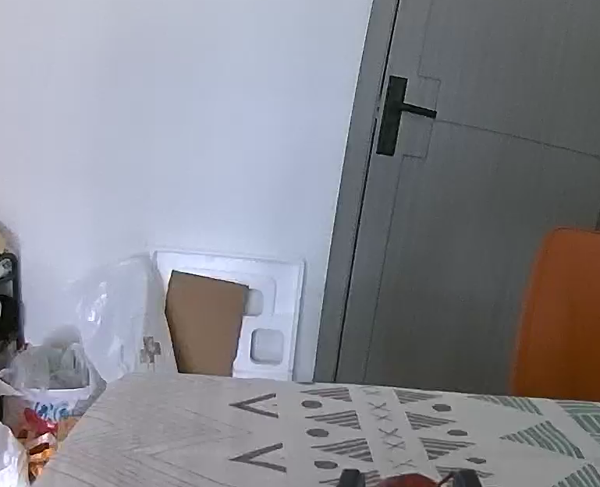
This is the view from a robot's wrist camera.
Give an estimate of the distance between pixel (161,82) and pixel (391,131).
Options: 0.70 metres | 0.46 metres
0.70 metres
How far away from the viewer does pixel (293,22) sit?
Options: 2.35 metres | 0.79 metres | 1.13 metres | 1.63 metres
1.63 metres
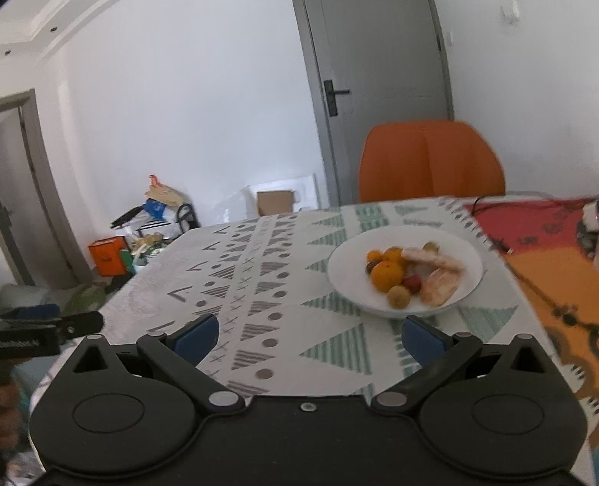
Give an estimate of the distance between pixel (233,185) and pixel (224,144).
Options: 0.30 metres | 0.87 metres | 0.42 metres | 0.61 metres
0.30 metres
How far away from the viewer does pixel (349,21) sit?
Options: 0.19 metres | 1.35 metres | 0.36 metres | 0.70 metres
1.35 metres
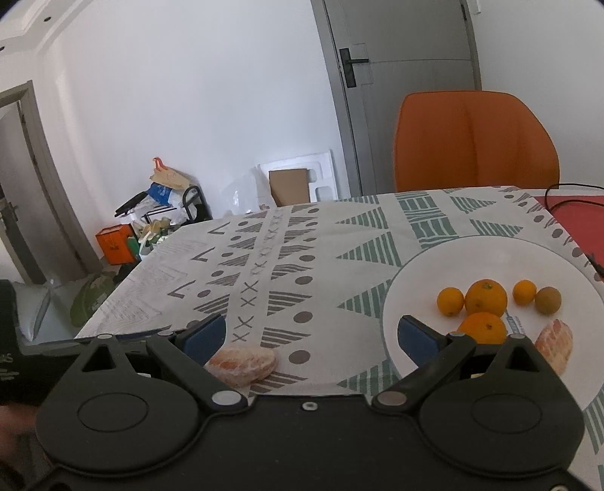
Give an estimate of the distance between pixel (434,90) and pixel (503,229).
Options: 1.39 metres | 0.96 metres | 0.66 metres
1.39 metres
How far away from the viewer does pixel (224,106) sit?
Options: 0.15 metres | 1.53 metres | 0.70 metres | 0.32 metres
1.53 metres
